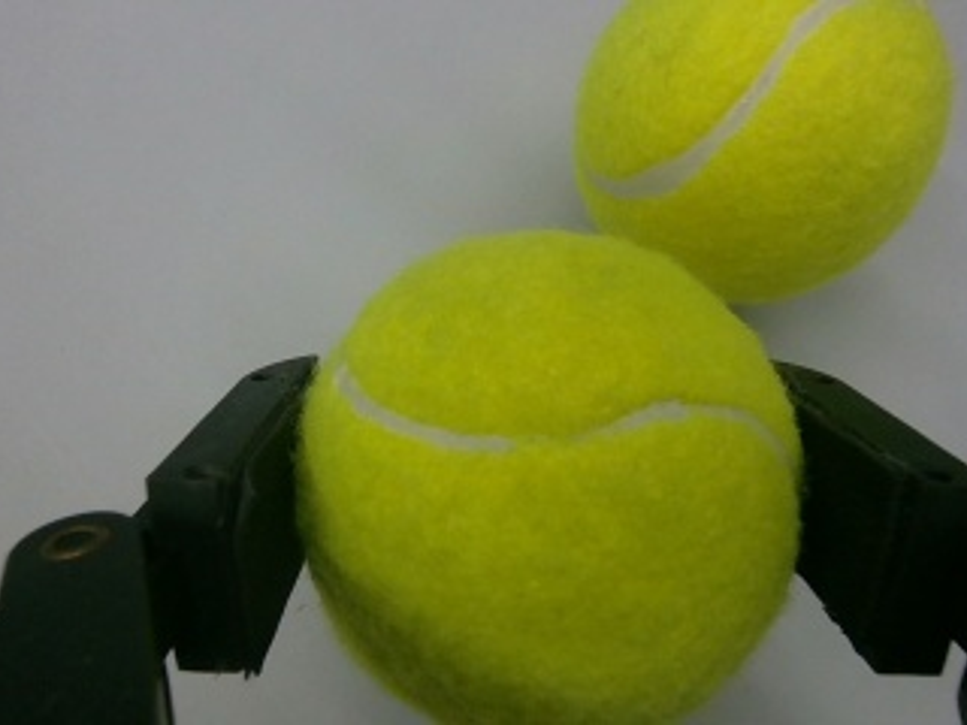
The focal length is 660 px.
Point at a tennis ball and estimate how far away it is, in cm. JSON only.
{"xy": [548, 454], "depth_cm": 6.2}
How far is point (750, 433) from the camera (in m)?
0.07
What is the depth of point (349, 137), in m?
0.17
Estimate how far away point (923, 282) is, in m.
0.15
